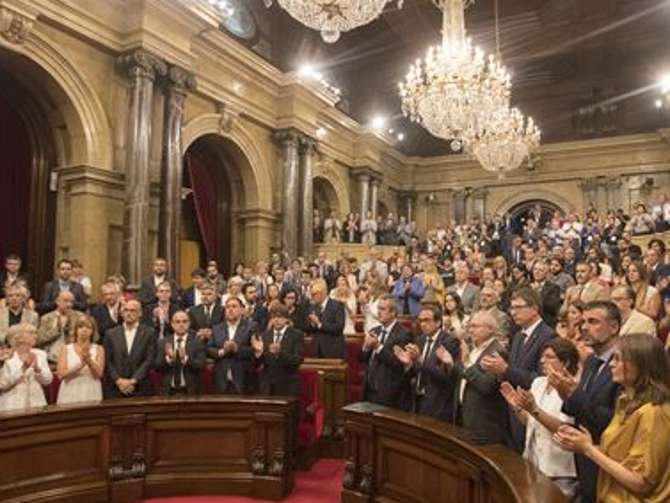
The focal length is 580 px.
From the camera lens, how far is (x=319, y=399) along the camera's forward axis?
5041 mm

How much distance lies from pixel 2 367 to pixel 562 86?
51.1ft

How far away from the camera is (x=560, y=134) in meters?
16.5

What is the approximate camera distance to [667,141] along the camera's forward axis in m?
14.9

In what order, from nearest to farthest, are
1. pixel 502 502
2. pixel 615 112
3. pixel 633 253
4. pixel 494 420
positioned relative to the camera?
pixel 502 502 → pixel 494 420 → pixel 633 253 → pixel 615 112

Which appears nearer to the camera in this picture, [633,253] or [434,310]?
[434,310]

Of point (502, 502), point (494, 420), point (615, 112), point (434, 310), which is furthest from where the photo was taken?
point (615, 112)

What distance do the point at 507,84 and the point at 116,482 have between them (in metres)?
7.29

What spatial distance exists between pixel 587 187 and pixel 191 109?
37.2 feet

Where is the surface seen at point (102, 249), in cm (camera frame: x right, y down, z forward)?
(-317, -2, 823)

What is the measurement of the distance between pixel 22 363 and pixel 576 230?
9387 mm

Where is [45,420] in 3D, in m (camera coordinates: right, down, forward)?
(-1.82, 1.07, 3.79)

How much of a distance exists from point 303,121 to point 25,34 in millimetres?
5920

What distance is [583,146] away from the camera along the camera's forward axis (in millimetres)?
15925

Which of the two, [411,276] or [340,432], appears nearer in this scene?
[340,432]

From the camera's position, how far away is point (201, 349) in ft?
15.2

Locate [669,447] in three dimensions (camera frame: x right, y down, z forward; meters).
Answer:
(1.01, 0.59, 1.67)

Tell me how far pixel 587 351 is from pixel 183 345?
2.99 metres

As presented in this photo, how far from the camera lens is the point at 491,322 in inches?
124

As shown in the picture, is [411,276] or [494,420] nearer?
[494,420]

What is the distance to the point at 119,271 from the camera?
27.2 ft

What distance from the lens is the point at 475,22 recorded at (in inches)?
520

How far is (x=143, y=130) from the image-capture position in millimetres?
8333
